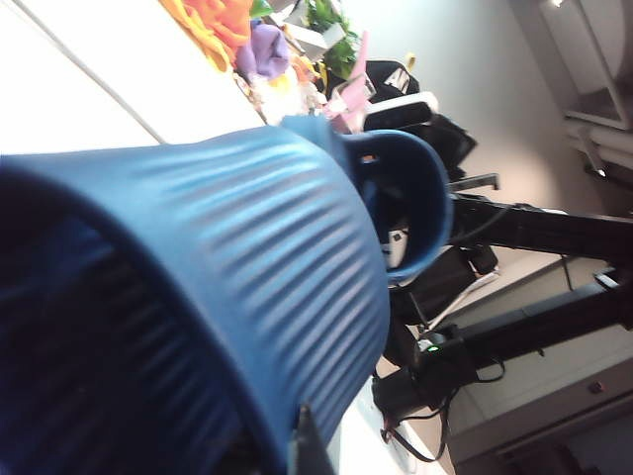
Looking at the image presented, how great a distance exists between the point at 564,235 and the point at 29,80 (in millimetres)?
553

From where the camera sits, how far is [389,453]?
587 millimetres

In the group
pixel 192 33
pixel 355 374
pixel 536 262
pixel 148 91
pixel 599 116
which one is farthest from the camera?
pixel 536 262

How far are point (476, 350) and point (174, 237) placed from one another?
0.574 metres

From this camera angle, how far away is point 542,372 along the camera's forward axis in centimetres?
255.3

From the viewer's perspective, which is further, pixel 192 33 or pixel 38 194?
pixel 192 33

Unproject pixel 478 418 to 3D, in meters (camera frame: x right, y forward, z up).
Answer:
(0.895, 2.635, -1.049)

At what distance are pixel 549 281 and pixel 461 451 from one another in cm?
116.7

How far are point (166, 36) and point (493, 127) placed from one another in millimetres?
2588

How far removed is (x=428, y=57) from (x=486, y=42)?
0.358 metres

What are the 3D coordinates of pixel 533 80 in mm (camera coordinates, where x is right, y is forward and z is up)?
(1271, 2751, 964)

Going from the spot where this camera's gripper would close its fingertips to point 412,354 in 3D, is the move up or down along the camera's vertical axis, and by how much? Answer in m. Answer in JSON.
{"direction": "down", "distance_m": 0.119}

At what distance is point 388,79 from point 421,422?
157.3 cm

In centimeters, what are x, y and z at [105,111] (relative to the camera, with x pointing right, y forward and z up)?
(-19.4, 39.8, 11.2)

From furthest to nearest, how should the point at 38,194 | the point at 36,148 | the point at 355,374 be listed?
1. the point at 36,148
2. the point at 355,374
3. the point at 38,194

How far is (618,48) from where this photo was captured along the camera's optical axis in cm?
222.2

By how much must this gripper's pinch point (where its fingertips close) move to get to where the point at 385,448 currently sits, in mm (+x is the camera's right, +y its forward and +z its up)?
(87, 486, -233)

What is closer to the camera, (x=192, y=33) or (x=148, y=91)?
(x=148, y=91)

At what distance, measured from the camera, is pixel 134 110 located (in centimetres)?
44.8

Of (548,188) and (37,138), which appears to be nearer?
(37,138)

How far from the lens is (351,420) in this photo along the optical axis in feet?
1.752

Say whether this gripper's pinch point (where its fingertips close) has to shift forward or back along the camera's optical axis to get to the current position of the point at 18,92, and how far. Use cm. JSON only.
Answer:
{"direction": "forward", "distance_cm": 21.5}

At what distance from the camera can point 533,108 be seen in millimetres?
2762

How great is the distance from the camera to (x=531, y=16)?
273.1 cm

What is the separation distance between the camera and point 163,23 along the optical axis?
2.151 feet

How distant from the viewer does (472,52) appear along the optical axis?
2863 millimetres

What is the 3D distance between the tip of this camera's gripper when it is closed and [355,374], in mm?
29
